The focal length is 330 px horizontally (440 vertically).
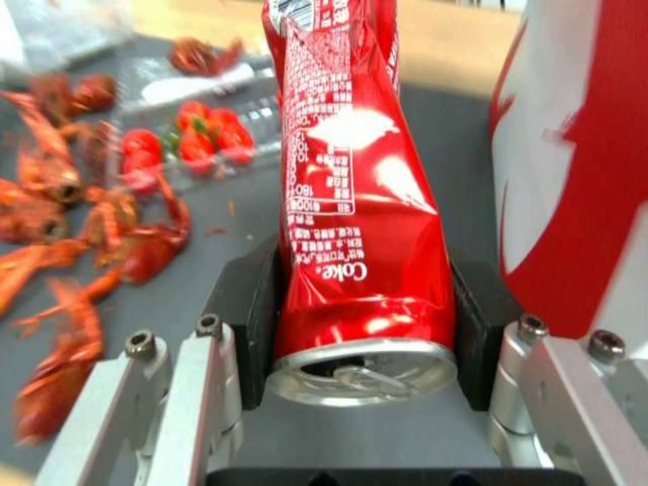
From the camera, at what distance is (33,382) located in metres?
0.192

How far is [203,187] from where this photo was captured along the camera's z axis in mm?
314

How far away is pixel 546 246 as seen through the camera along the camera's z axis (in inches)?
7.12

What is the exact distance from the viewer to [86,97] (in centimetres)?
35.1

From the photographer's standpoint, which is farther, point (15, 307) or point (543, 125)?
point (15, 307)

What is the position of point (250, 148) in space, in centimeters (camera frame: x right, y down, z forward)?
(-7.0, -6.9, 31.5)

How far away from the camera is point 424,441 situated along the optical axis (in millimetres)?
203

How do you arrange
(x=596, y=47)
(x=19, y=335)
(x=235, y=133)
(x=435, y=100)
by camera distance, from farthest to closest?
(x=435, y=100) → (x=235, y=133) → (x=19, y=335) → (x=596, y=47)

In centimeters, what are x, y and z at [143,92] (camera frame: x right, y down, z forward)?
(-21.4, -13.4, 38.6)

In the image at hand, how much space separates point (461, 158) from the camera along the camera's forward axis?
35.0cm

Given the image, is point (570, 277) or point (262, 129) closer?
point (570, 277)

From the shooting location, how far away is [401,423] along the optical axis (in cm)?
20.9

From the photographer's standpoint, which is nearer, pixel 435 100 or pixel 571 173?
pixel 571 173

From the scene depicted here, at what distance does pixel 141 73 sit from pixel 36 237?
0.716 ft

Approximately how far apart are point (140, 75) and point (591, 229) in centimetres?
46.5

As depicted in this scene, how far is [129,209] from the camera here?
10.53 inches

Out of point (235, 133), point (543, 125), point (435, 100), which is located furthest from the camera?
point (435, 100)

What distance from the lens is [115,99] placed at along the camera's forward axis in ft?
1.191

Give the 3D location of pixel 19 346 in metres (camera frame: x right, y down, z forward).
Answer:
(-0.219, 0.055, 0.234)

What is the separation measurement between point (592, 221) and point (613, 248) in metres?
0.015

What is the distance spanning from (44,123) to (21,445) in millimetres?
236

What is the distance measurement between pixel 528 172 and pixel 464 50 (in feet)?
1.102

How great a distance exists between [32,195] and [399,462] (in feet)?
1.091
